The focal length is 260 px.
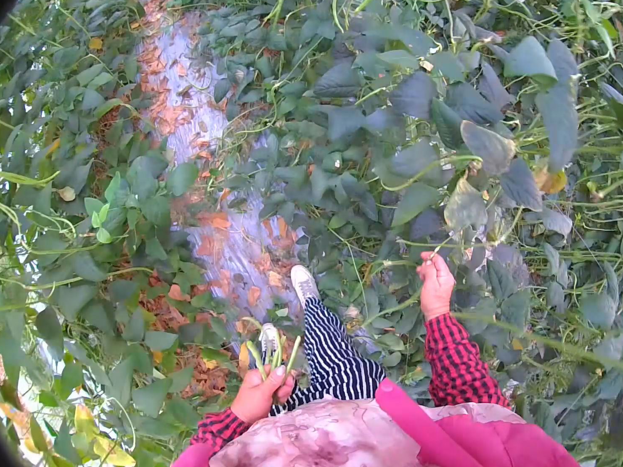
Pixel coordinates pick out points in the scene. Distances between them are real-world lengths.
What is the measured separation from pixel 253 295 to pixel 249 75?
0.911 m

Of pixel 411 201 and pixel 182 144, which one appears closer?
pixel 411 201

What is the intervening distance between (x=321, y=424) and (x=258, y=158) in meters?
0.996

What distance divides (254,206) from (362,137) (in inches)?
20.90

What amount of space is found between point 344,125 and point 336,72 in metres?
0.131

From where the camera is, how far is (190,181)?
628 millimetres

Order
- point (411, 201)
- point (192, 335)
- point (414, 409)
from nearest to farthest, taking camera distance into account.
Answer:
1. point (414, 409)
2. point (411, 201)
3. point (192, 335)

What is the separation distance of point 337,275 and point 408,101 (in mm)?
816

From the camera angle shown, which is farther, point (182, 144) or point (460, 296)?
point (182, 144)

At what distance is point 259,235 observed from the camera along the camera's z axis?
3.532ft

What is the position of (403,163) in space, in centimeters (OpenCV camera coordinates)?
(13.0, -10.0, 34.1)

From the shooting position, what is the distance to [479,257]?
57.1cm

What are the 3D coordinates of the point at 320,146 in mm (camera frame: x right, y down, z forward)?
(27, -309, 889)

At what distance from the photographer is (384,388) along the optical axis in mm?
208

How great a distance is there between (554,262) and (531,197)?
17.9 centimetres

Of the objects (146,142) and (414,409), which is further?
(146,142)

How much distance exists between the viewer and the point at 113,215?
0.468 m

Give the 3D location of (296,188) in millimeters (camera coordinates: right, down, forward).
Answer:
(-51, -145, 836)

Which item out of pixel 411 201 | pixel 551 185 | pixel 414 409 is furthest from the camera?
pixel 411 201

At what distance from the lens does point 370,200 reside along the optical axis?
2.308 feet

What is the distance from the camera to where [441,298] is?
401mm

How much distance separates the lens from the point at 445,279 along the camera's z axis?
0.405 meters

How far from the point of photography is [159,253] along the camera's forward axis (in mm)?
700
